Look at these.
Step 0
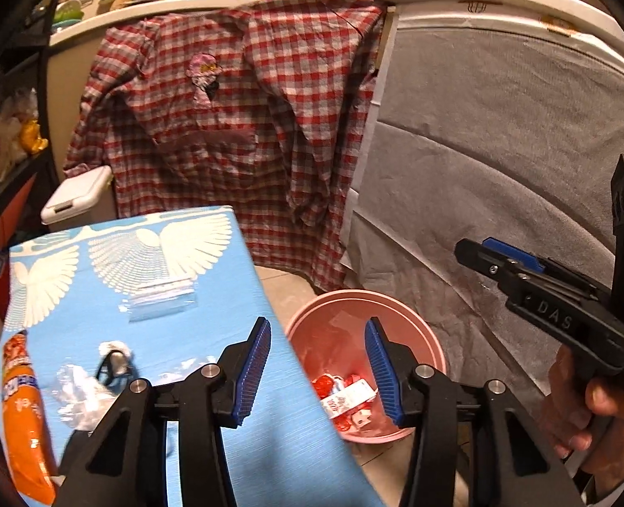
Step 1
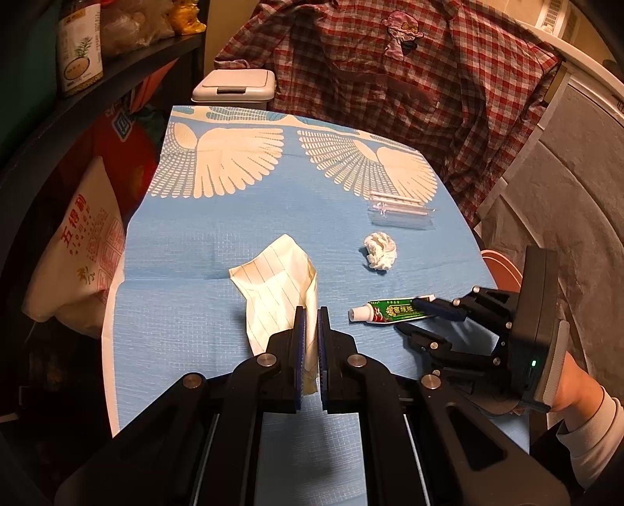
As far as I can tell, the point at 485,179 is fifty-one centimetres from the camera.
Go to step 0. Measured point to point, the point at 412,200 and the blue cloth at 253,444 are forty centimetres apart.
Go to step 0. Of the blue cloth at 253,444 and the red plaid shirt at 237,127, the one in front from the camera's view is the blue cloth.
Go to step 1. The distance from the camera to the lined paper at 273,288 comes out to fourteen centimetres.
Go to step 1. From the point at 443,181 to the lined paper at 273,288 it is sixty-five centimetres.
